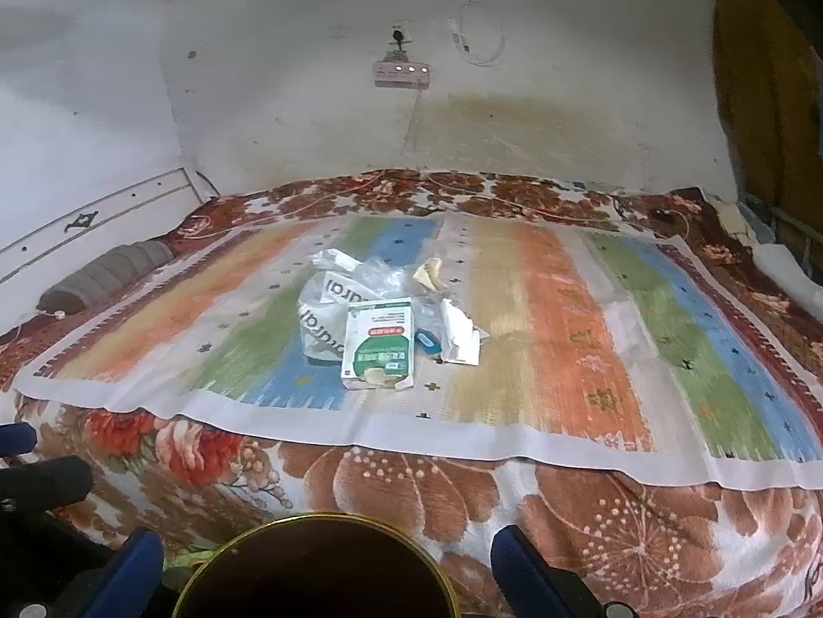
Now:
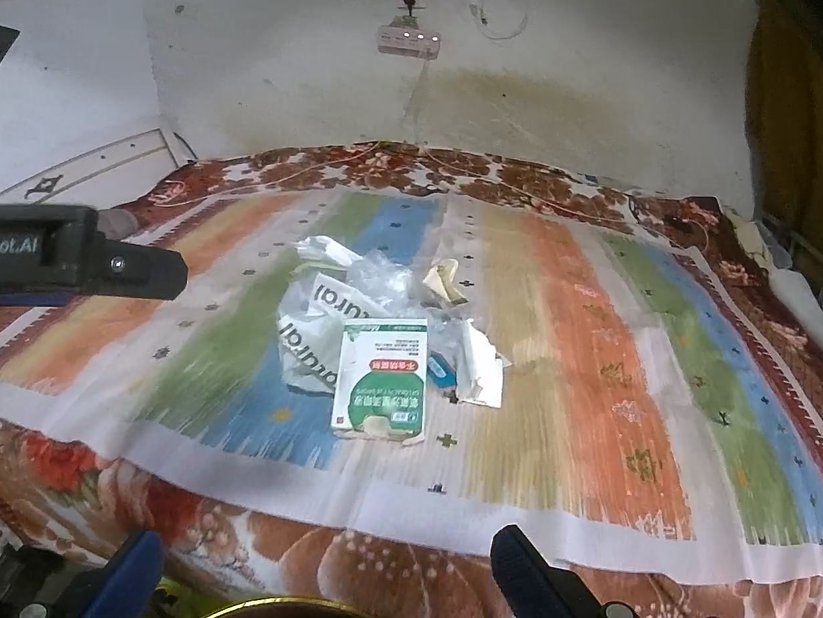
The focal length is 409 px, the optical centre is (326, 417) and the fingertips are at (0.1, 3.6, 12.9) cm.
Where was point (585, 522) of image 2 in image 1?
[547, 435]
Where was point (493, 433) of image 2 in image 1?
[470, 380]
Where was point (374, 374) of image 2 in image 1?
[372, 338]
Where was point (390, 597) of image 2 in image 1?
[390, 499]
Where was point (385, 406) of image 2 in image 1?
[380, 359]
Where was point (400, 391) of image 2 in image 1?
[392, 348]
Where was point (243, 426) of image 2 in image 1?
[274, 390]
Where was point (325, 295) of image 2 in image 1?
[333, 288]
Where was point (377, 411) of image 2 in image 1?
[375, 364]
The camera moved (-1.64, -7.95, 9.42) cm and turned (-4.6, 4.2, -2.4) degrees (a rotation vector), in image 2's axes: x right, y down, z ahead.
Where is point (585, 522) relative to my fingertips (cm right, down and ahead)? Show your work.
Match in image 1: (547, 435)
Lens distortion: too large to triangulate
Depth by eye ≈ 24.5 cm
Right of the camera ≈ 18.8 cm
Down from the camera ≈ 7.5 cm
From the fingertips = (right, down, depth) − fingertips = (18.8, 7.5, 24.5) − (0.1, 3.6, 12.9) = (18.7, 3.9, 11.6) cm
Between the fingers? no
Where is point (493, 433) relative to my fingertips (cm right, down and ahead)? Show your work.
Match in image 1: (470, 380)
Lens distortion: small
Corrected for the turn = (470, 380) rotated by (4.6, -4.2, 2.4) degrees = (440, 353)
Disparity in y = 353 − 433 = -80 px
Pixels from centre = 353 − 417 = -64 px
Depth = (focal length × move down − pixels from centre × move ahead) / disparity = (409 × (-7.95) − (-64) × 9.42) / (-80) = (-3251.55 − (-602.88)) / (-80) = -2648.67 / (-80) = 33.1 cm
Right of the camera ≈ 14.4 cm
Down from the camera ≈ 1.3 cm
From the fingertips = (right, down, depth) − fingertips = (14.4, 1.3, 33.1) − (0.1, 3.6, 12.9) = (14.3, -2.3, 20.2) cm
Between the fingers? no
